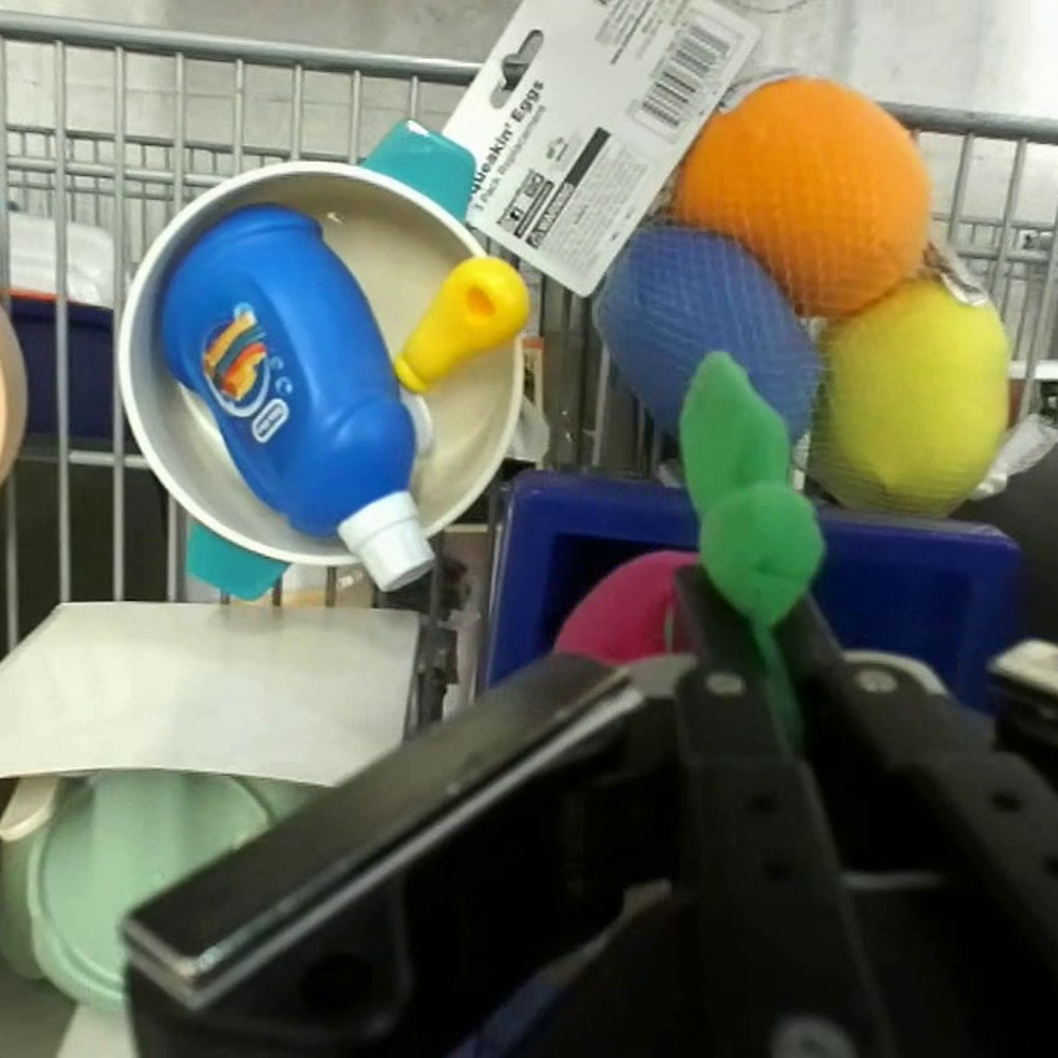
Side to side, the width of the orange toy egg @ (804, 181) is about 0.082 m.
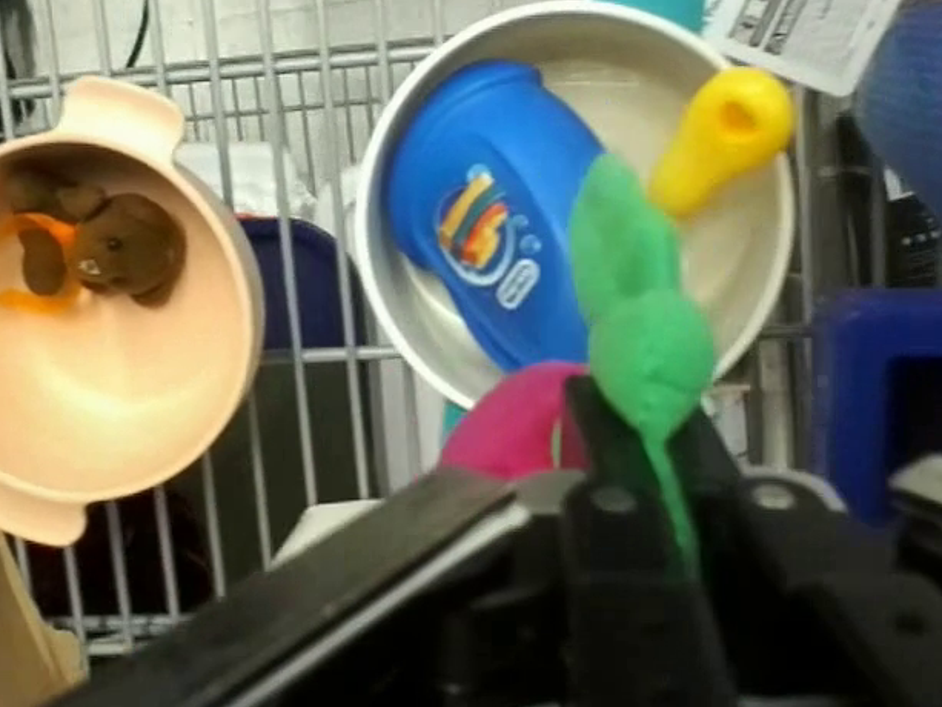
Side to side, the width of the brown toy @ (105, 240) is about 0.033 m.
